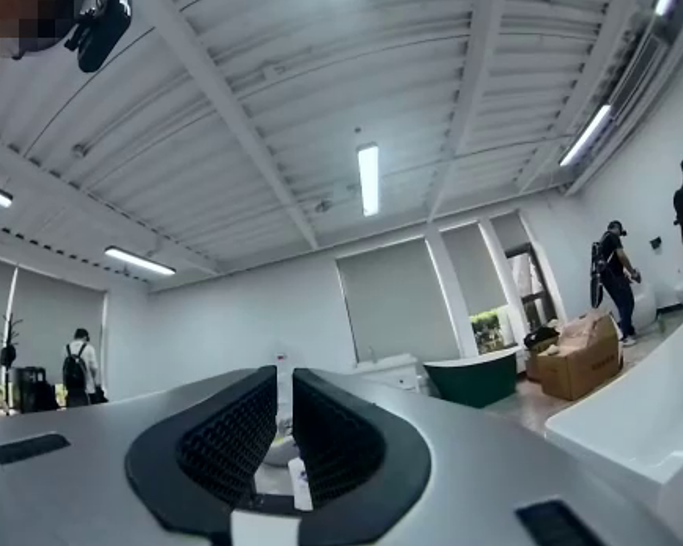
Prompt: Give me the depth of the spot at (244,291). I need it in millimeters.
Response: Around 3982 mm.

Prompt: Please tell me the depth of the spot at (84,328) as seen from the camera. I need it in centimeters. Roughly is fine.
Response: The camera is 254 cm from the spot at (84,328).

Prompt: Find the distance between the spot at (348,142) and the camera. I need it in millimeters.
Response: 2086 mm from the camera.

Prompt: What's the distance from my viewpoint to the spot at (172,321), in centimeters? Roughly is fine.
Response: 390 cm, roughly.

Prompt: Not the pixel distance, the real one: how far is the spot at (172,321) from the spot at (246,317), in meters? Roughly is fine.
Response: Somewhere around 1.68 m.

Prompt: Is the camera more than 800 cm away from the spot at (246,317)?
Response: no

